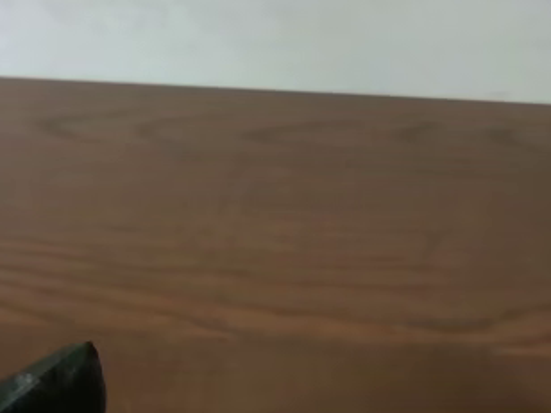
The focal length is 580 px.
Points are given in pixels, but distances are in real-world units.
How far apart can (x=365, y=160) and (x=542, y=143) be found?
16.5cm

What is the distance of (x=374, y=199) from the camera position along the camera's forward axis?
17.05 inches

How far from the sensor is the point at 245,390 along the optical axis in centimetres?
30.2

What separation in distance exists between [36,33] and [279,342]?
1.550 feet

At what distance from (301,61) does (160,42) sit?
0.477ft

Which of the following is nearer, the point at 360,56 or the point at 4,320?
the point at 4,320

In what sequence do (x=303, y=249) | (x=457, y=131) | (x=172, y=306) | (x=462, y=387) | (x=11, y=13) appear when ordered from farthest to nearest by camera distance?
1. (x=11, y=13)
2. (x=457, y=131)
3. (x=303, y=249)
4. (x=172, y=306)
5. (x=462, y=387)

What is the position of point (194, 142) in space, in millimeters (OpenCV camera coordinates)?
(-68, -57, 527)

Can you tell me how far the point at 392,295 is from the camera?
34.7cm

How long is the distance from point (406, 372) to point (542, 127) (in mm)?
328

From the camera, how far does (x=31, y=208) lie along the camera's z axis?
1.490 feet

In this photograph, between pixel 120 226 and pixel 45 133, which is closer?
pixel 120 226

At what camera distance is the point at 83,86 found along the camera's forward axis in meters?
0.64

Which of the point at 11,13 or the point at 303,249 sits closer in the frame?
the point at 303,249

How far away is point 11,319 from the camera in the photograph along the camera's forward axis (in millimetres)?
359

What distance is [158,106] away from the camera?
23.32 inches

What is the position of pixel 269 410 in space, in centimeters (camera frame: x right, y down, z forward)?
(-0.1, 9.8, 29.0)

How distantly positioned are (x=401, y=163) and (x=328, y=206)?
0.290 feet

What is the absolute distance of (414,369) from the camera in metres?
0.30

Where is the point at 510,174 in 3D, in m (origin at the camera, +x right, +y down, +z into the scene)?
(0.192, -0.026, 0.450)

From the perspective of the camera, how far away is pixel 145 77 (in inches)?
25.26

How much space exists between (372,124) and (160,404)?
328 mm

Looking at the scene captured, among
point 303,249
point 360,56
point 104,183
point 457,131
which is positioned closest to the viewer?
point 303,249
